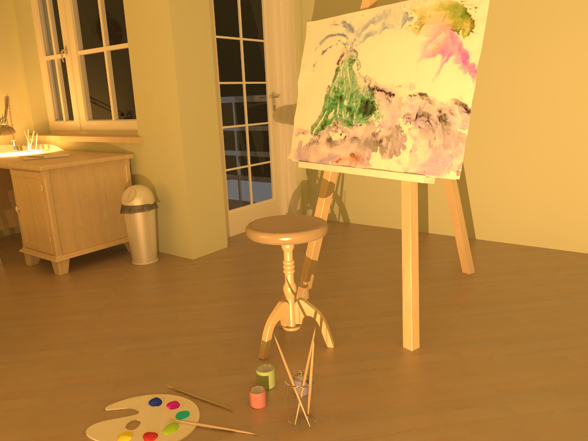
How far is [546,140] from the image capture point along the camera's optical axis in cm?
330

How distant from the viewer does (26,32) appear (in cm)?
435

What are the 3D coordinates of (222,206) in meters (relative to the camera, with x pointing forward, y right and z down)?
(3.71, -0.52, -0.10)

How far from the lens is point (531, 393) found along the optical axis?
5.96ft

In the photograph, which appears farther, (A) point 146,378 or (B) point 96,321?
(B) point 96,321

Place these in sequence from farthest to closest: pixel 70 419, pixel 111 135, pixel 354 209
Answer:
pixel 354 209 → pixel 111 135 → pixel 70 419

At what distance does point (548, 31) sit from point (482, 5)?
1629mm

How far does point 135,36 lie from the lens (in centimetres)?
340

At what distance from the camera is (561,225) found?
336 centimetres

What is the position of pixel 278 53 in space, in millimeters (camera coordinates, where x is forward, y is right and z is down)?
(4266, -127, -1402)

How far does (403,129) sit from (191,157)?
173 centimetres

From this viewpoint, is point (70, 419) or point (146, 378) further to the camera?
point (146, 378)

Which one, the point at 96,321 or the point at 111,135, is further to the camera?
the point at 111,135

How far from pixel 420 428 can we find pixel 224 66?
301 centimetres

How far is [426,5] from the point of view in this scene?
2058mm

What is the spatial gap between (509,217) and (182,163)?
2.28 meters

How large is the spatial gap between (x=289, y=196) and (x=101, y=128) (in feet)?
5.44

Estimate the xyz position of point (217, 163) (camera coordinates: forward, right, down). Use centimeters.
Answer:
(362, -55, -40)

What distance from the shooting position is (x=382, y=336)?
2291 millimetres

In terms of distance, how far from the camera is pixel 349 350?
2181mm

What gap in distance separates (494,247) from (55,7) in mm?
3890

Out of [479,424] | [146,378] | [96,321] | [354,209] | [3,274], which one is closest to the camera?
[479,424]

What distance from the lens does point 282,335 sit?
2351 millimetres
